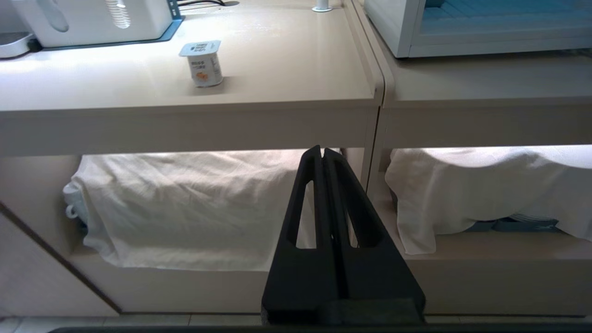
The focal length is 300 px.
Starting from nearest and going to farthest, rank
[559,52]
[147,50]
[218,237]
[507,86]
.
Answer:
[507,86]
[559,52]
[147,50]
[218,237]

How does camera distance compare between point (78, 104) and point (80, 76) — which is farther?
point (80, 76)

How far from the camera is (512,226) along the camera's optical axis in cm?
84.0

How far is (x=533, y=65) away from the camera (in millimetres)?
524

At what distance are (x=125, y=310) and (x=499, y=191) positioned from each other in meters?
1.275

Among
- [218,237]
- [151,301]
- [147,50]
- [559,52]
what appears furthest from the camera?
[151,301]

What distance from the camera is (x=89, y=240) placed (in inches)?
33.83

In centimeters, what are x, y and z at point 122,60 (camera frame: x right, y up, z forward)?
(-36.9, 23.3, 63.3)

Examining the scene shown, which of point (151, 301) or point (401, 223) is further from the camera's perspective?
point (151, 301)

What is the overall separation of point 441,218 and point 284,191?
42.7 cm

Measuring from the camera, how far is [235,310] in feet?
3.473

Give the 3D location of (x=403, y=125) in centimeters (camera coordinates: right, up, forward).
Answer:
(17.9, 7.5, 50.1)

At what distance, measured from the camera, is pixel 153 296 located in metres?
0.998

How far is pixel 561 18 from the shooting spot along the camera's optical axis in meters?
0.534

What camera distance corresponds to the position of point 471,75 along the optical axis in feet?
1.669

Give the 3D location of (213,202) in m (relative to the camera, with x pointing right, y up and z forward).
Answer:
(-0.221, -0.087, 0.804)

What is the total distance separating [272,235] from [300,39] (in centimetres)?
49.1

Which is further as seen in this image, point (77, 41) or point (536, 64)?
point (77, 41)

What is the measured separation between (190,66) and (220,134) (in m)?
0.121

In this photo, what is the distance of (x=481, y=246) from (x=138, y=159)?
3.244 ft

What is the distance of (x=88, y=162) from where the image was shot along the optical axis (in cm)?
86.8

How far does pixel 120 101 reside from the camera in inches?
19.72

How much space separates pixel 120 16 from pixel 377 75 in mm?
596
